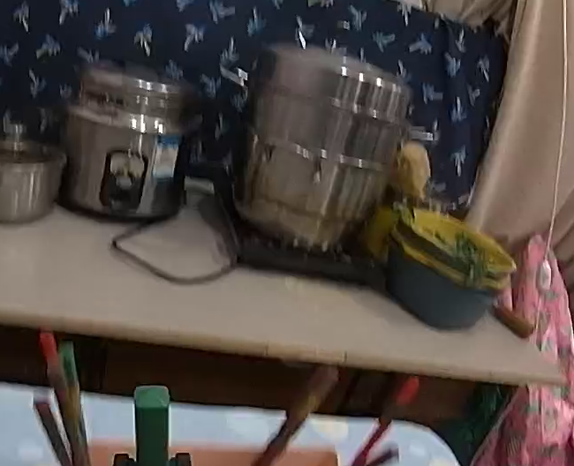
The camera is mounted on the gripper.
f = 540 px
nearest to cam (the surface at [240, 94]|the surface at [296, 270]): The surface at [296, 270].
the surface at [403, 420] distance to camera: 97.8 cm.
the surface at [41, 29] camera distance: 99.9 cm.
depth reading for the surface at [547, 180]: 122.6 cm.
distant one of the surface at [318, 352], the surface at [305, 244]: The surface at [305, 244].
